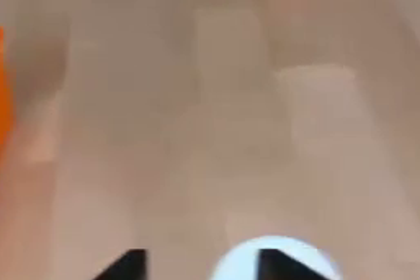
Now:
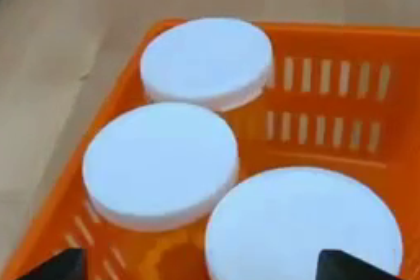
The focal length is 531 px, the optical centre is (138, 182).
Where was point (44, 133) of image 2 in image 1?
out of view
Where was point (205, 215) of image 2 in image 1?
out of view
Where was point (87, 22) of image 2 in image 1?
out of view
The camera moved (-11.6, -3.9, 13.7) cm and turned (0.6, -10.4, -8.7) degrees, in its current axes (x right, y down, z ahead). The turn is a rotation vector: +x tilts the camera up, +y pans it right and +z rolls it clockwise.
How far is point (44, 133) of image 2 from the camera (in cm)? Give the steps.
Match in image 1: out of view, so can't triangulate
Estimated depth ≈ 27.4 cm
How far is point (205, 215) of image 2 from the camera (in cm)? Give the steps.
Match in image 1: out of view, so can't triangulate
Estimated depth ≈ 15.1 cm
